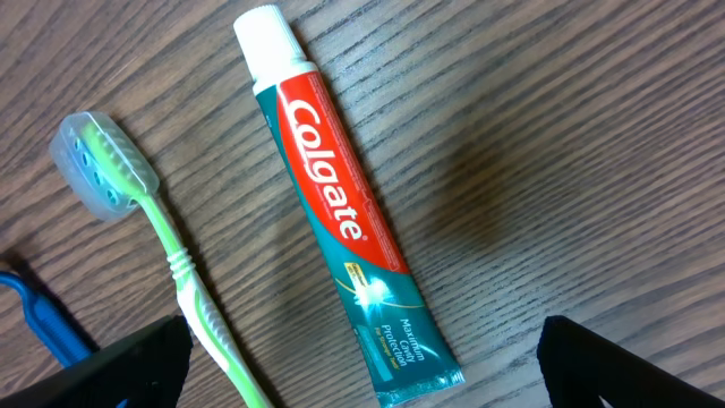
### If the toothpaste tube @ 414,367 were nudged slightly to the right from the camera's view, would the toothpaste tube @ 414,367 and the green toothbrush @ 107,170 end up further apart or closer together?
further apart

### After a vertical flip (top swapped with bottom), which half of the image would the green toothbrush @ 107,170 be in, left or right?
left

